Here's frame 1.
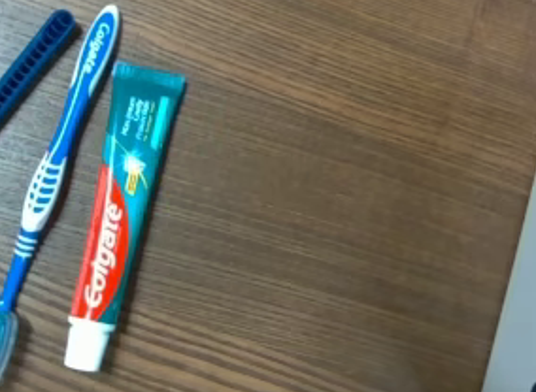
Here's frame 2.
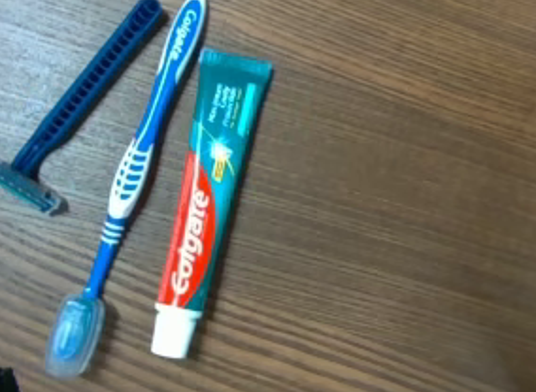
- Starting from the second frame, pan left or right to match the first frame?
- right
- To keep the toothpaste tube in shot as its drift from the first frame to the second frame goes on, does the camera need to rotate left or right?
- right
